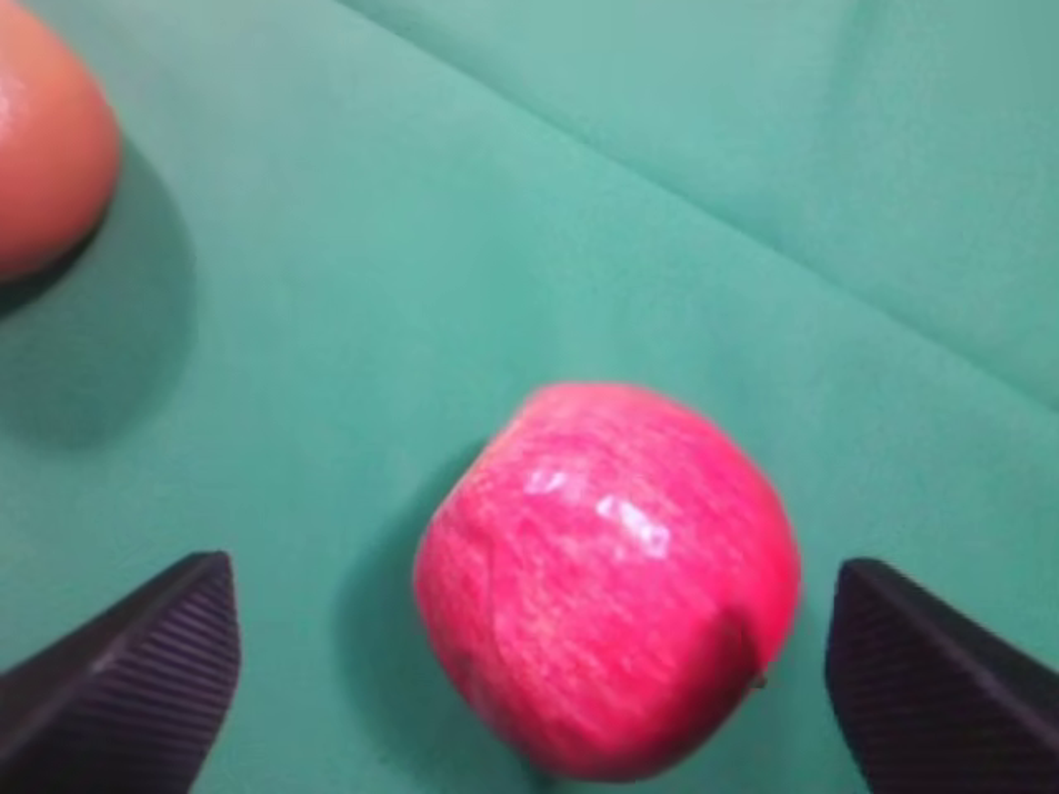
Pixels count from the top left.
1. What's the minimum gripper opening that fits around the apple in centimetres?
7
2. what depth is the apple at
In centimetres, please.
14
